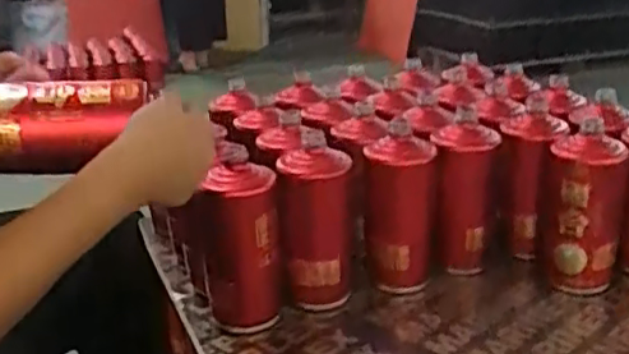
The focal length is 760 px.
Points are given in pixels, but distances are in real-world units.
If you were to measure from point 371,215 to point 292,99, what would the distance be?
0.240 metres

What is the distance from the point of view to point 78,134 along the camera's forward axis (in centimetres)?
64.5

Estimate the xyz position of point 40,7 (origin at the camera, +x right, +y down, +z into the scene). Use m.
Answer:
(-0.900, -0.557, 2.523)

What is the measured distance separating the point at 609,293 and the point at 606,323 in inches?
2.60

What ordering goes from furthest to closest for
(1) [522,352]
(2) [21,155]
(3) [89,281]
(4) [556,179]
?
(3) [89,281], (4) [556,179], (1) [522,352], (2) [21,155]

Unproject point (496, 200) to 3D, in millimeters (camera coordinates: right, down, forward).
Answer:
(213, 27, 890)

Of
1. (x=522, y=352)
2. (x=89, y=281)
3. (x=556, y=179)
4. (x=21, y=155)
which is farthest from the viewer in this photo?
(x=89, y=281)

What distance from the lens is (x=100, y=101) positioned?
2.139 ft

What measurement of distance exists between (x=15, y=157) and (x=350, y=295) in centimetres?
36.9

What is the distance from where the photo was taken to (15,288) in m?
0.554

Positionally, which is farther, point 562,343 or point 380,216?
point 380,216

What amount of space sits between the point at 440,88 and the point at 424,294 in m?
0.337

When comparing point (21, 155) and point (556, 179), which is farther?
point (556, 179)

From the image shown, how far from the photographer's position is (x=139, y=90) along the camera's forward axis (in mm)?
688

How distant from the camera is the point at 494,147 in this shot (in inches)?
34.19

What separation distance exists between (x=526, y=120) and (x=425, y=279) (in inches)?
8.85

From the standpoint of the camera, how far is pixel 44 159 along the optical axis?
66.8 cm

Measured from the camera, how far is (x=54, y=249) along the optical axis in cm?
55.3

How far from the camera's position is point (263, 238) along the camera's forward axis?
0.744m

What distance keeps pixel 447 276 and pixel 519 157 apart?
0.160 m

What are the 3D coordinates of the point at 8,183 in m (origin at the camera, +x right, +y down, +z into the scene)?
(-0.275, 0.006, 0.690)

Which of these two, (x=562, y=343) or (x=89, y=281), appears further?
(x=89, y=281)

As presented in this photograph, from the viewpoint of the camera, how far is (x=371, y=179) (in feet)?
2.743
